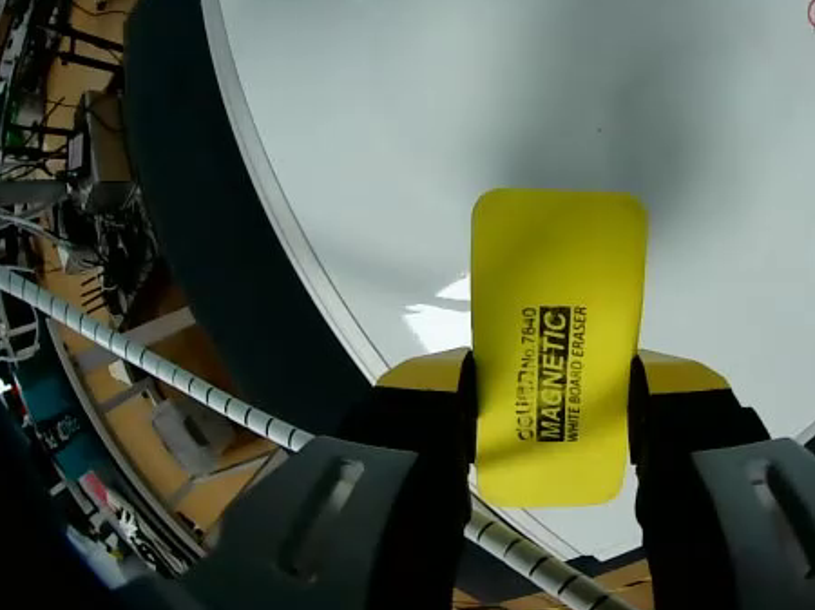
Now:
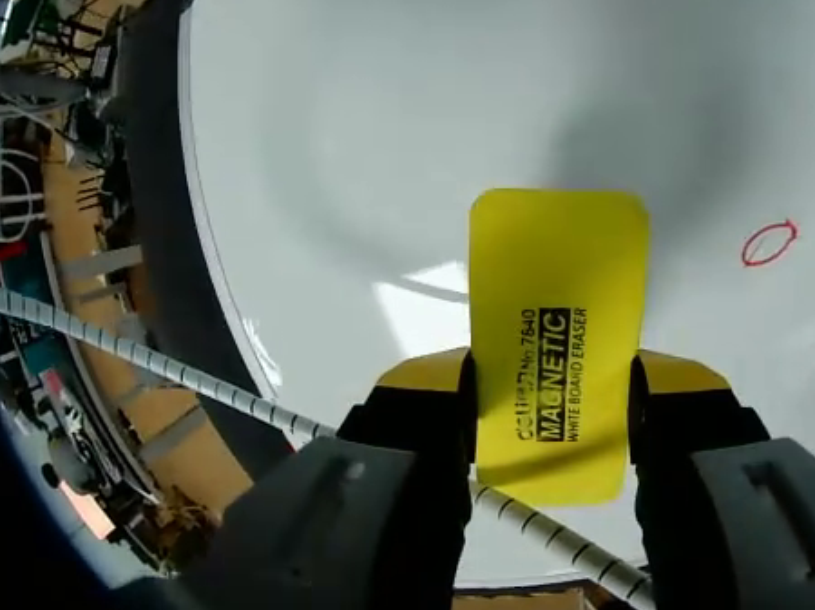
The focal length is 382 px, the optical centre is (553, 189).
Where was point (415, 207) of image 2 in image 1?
[530, 7]
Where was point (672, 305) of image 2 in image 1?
[779, 61]
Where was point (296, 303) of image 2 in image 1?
[390, 167]
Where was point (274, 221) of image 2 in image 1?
[353, 80]
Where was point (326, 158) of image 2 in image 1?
out of view
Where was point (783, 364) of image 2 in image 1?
out of view
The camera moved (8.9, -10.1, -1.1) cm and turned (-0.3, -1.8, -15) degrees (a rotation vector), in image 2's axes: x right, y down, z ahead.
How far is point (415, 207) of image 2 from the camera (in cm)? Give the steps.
Same point in image 1: (530, 7)
Lens distortion: too large to triangulate
Depth by eye ≈ 18.8 cm
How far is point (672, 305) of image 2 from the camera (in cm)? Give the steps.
Same point in image 1: (779, 61)
Lens distortion: too large to triangulate
Depth by eye ≈ 19.3 cm
